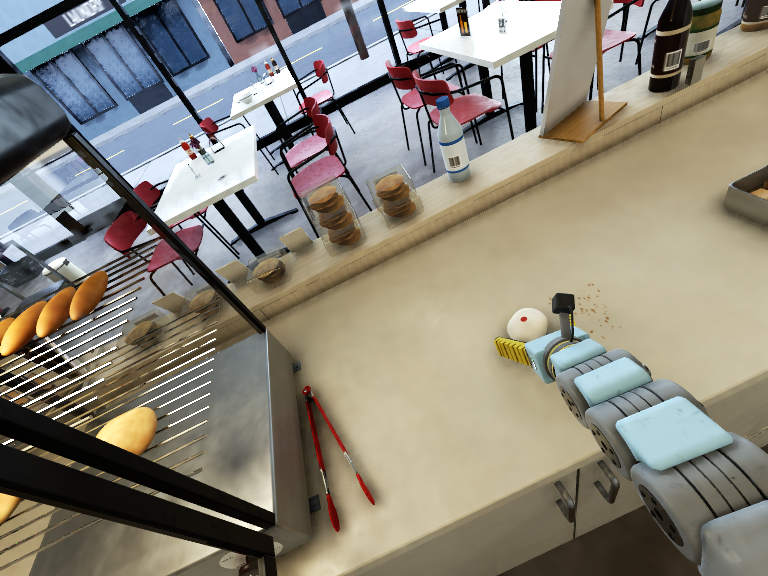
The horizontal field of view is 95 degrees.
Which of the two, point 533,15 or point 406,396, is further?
point 533,15

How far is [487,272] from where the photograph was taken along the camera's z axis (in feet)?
2.657

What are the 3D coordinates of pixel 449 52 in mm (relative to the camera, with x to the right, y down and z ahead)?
(459, -1649, 2470)

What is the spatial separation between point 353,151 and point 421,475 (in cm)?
374.0

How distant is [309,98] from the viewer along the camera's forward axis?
2914 mm

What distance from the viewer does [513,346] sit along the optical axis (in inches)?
22.57

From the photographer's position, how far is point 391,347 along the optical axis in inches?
30.02

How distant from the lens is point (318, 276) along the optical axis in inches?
37.17

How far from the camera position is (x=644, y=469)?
0.969ft

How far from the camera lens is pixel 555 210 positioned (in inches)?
34.16

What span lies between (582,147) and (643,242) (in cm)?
35.6

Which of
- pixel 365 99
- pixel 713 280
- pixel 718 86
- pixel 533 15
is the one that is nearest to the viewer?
pixel 713 280

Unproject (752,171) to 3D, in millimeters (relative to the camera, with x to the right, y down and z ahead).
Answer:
(772, -244, 738)

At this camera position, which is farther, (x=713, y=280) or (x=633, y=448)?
(x=713, y=280)

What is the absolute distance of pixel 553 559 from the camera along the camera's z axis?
1.088m

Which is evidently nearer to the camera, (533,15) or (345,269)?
(345,269)

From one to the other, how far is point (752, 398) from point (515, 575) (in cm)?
86.5

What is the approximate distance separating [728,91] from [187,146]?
326.6cm

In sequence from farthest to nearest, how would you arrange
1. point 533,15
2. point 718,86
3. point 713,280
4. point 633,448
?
point 533,15 > point 718,86 > point 713,280 > point 633,448

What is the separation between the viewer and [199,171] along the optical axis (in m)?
2.657

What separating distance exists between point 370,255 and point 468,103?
2.046 metres

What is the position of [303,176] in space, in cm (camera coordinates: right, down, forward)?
(-60.3, -83.5, 264.2)

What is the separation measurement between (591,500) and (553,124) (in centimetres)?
94.9
